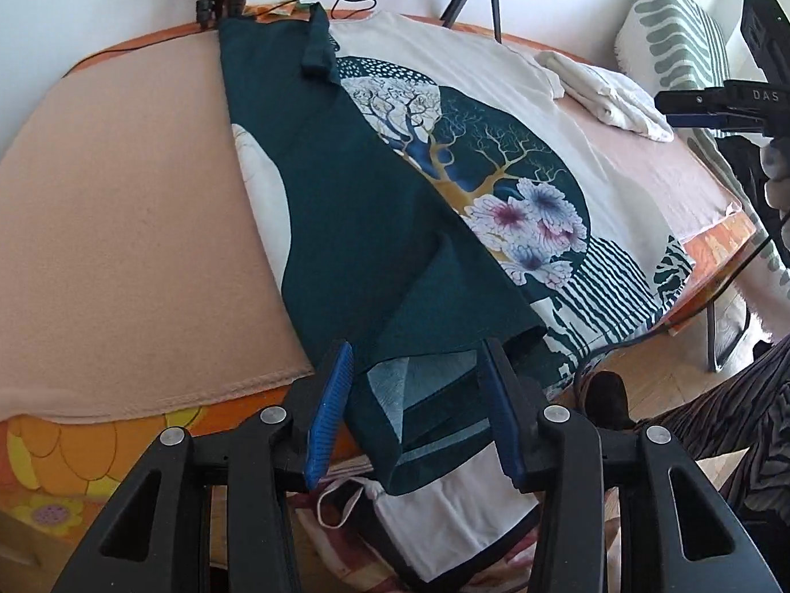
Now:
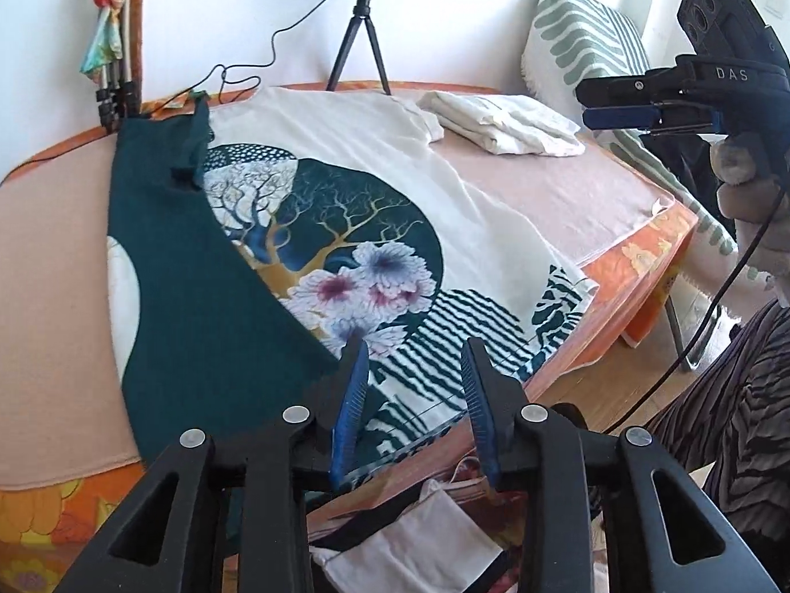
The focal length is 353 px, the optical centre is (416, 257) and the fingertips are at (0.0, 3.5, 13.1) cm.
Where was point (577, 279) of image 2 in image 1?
[684, 253]
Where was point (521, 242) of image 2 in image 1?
[642, 210]
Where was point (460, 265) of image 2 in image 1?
[601, 217]
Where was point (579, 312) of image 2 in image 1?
[687, 281]
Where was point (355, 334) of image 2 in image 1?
[533, 262]
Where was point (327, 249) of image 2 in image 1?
[492, 177]
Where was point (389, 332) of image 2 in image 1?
[560, 266]
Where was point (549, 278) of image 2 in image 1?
[668, 246]
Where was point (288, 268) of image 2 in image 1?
[460, 187]
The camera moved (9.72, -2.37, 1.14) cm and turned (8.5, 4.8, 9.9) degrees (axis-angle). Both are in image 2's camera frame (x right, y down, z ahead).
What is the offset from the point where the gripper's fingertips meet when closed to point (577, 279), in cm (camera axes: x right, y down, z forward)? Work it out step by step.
Match in image 1: (684, 253)
Lens distortion: too large to triangulate
Estimated depth ≈ 27.3 cm
Right of the camera ≈ 13.5 cm
Down from the camera ≈ 1.8 cm
From the fingertips = (right, down, depth) - fingertips = (13.5, 1.8, 27.3) - (0.0, 3.5, 13.1) = (13.5, -1.7, 14.2) cm
If I closed now, would that point be between the fingertips? no
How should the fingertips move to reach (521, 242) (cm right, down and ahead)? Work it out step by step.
Match in image 1: (642, 210)
Lens distortion: too large to triangulate
Estimated depth ≈ 30.8 cm
Right of the camera ≈ 9.4 cm
Down from the camera ≈ -1.3 cm
From the fingertips = (right, down, depth) - fingertips = (9.4, -1.3, 30.8) - (0.0, 3.5, 13.1) = (9.4, -4.8, 17.7) cm
If I closed now, would that point be between the fingertips? no
